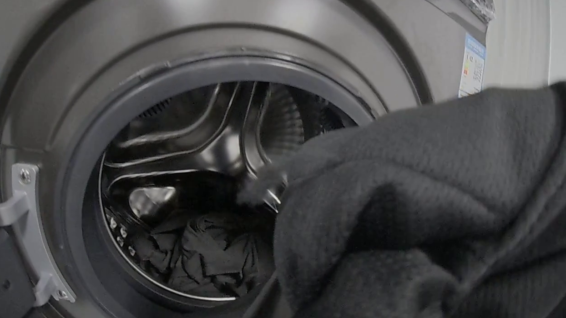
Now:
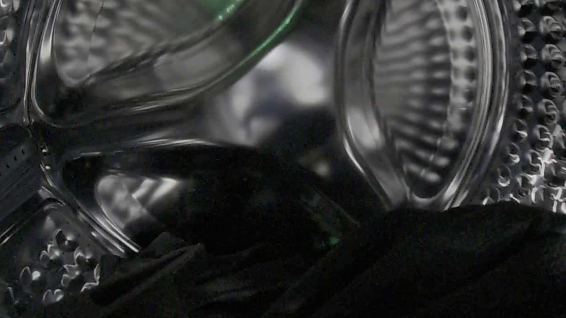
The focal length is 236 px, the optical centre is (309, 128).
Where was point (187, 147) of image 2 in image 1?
[182, 173]
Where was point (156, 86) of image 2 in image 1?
[167, 150]
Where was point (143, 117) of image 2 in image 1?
[166, 162]
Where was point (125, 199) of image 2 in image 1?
[147, 200]
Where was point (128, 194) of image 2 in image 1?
[149, 197]
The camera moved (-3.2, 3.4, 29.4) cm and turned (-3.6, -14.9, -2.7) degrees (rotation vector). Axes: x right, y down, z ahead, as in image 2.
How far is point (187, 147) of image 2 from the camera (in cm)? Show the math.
Match in image 1: (182, 173)
Lens distortion: too large to triangulate
Depth by eye ≈ 15.8 cm
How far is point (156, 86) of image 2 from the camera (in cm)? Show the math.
Match in image 1: (167, 150)
Lens distortion: too large to triangulate
Depth by eye ≈ 14.8 cm
